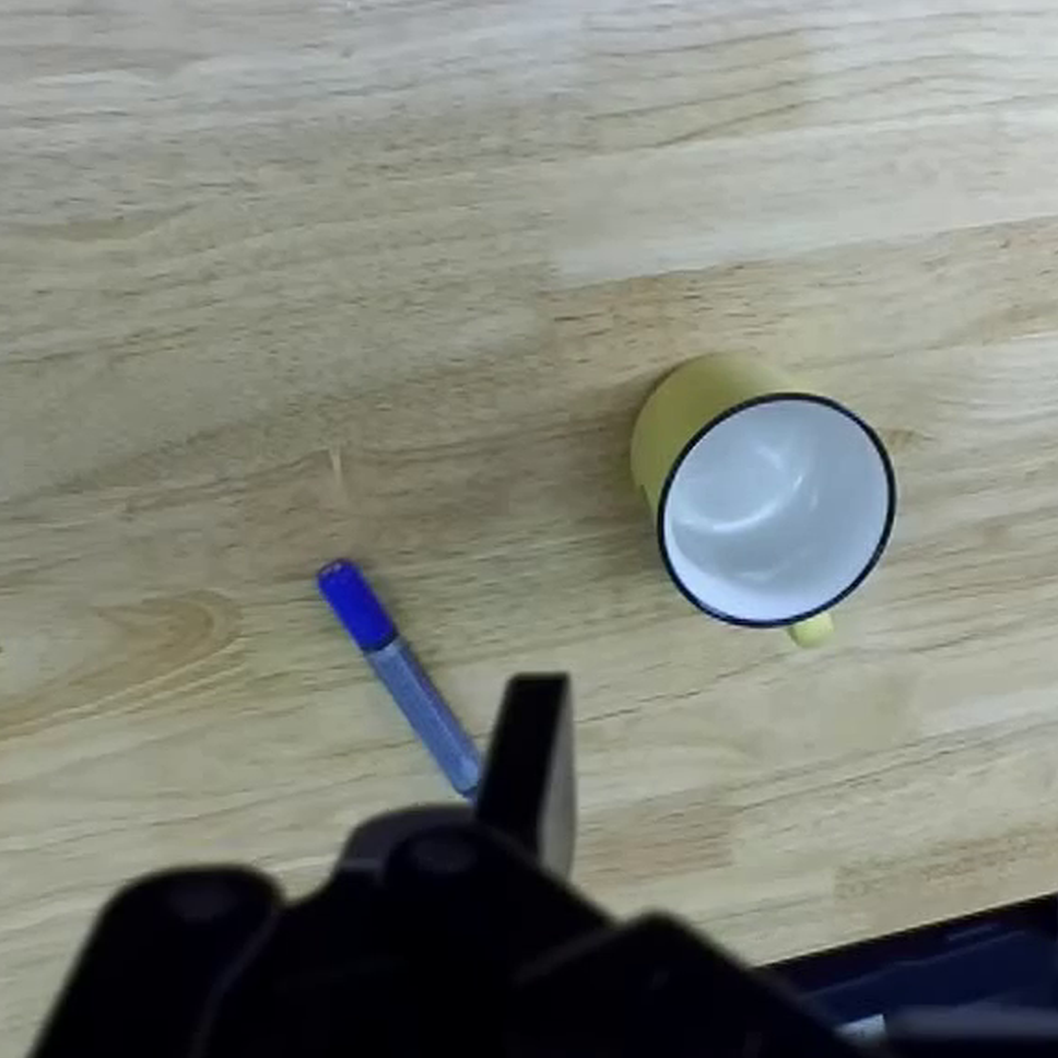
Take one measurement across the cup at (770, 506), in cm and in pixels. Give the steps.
Real size: about 11.3 cm
Edges: (632, 432), (876, 563)
Apparent size = sqrt((876 - 632)^2 + (563 - 432)^2) = 277 px
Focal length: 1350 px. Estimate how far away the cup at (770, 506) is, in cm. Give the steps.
Depth = focal length * real size / apparent size = 1350 * 11.3 / 277 = 55.1 cm
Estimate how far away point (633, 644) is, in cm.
62.6
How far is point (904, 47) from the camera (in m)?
0.55
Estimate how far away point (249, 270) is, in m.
0.52
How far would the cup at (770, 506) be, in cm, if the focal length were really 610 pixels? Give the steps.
Depth = focal length * real size / apparent size = 610 * 11.3 / 277 = 24.9 cm
